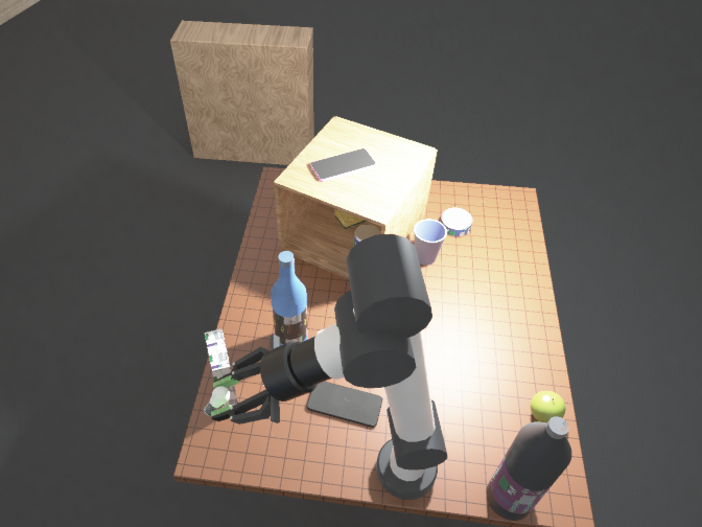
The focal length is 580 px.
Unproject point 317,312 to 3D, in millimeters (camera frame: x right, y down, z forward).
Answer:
(-84, 119, 1426)

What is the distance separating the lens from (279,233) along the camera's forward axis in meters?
1.504

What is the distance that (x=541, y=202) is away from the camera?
2682 mm

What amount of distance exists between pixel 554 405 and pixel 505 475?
9.61 inches

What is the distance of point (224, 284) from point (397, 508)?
1355mm

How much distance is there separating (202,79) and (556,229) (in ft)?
5.434

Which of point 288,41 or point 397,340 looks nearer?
point 397,340

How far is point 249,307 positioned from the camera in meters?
1.425

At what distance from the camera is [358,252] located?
715 mm

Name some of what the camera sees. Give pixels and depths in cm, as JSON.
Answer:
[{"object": "bottle", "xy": [288, 302], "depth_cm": 119.7}, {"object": "phone", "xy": [346, 404], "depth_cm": 125.8}, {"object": "cup", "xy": [428, 233], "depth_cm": 153.9}, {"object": "box", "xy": [219, 361], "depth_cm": 112.7}]

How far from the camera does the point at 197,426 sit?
1215mm

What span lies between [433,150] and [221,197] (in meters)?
1.402

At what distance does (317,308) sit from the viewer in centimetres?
143.2

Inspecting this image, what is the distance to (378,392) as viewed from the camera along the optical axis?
129.0 centimetres

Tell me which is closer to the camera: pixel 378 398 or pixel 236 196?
pixel 378 398

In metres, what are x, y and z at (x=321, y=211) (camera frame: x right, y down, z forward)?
(-0.085, -0.146, 1.644)

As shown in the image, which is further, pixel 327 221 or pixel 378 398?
pixel 327 221

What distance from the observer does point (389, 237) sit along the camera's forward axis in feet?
2.342
